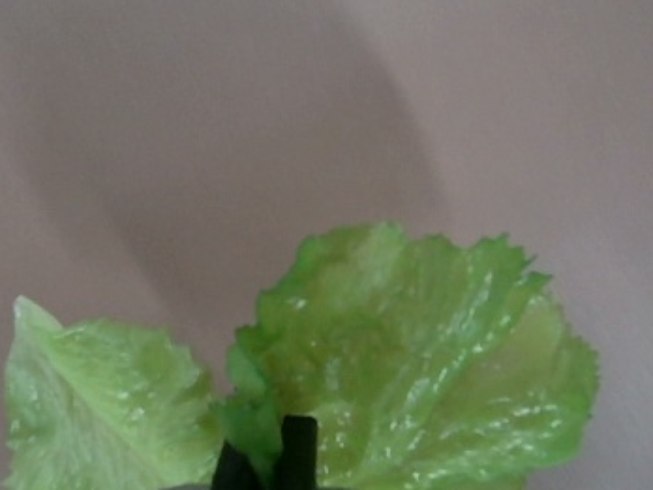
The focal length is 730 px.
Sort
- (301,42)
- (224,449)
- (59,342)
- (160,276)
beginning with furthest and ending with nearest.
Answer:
1. (160,276)
2. (301,42)
3. (59,342)
4. (224,449)

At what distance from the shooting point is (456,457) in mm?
164

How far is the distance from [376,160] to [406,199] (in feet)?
0.063

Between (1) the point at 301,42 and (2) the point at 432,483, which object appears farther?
(1) the point at 301,42

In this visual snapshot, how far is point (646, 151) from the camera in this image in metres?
0.270

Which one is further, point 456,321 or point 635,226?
point 635,226

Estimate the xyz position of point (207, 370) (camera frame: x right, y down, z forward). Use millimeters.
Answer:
(-28, 30, 175)

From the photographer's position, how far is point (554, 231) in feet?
0.919

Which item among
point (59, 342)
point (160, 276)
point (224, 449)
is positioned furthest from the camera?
point (160, 276)

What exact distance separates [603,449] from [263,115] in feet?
0.631

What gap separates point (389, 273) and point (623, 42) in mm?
159

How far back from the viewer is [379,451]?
162 millimetres

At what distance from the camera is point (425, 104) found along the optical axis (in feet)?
0.891

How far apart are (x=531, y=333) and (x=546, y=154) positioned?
126 mm

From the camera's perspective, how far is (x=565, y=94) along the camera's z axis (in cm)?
26.7

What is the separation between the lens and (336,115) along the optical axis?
275 mm

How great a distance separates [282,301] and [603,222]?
16.6cm

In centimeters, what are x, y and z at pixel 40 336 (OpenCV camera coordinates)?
(-7.1, 2.3, 17.9)

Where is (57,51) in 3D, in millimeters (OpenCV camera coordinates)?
(-104, -75, 277)

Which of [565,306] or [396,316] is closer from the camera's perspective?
[396,316]

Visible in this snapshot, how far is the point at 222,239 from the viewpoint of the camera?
29.1 centimetres

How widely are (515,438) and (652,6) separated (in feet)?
0.576

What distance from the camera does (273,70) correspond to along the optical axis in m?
0.272
